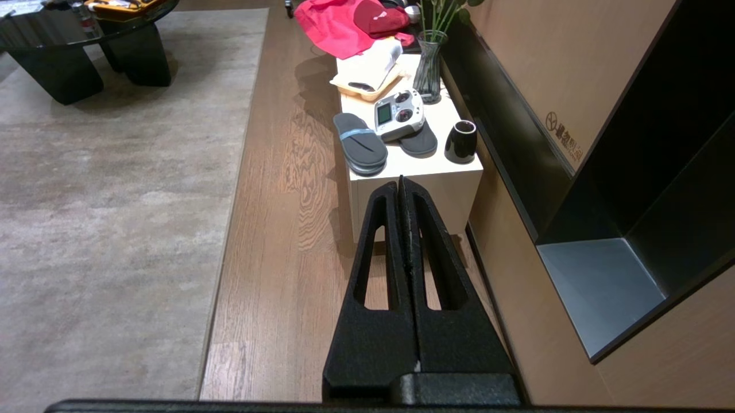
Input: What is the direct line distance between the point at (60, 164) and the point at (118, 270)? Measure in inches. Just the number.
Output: 29.0
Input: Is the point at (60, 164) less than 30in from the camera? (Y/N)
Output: N
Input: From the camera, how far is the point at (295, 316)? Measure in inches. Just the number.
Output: 46.3
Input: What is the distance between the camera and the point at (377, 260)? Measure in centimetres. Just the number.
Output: 129.3
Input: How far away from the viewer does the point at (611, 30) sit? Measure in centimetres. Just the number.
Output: 66.0
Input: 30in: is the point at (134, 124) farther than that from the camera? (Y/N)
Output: Y
